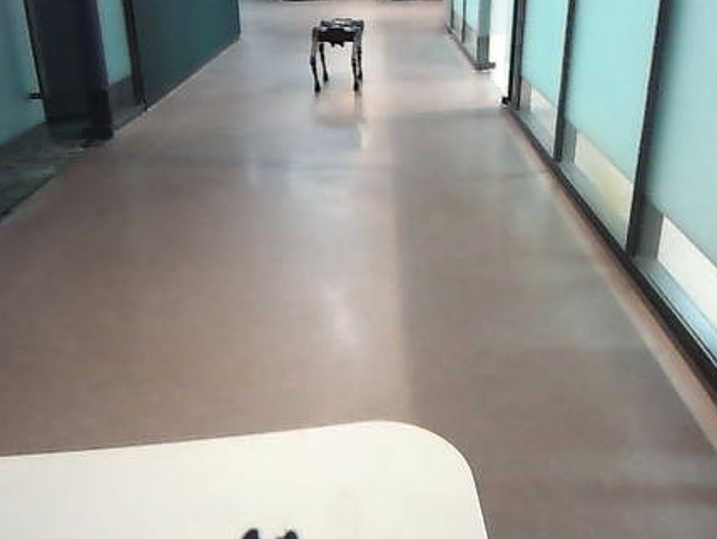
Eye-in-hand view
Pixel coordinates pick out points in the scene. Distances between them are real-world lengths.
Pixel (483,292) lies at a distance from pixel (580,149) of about 1.13 m.
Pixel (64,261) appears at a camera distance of 2.52 m.
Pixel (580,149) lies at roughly 3.13 m from the camera.
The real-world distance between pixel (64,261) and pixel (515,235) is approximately 1.56 m.
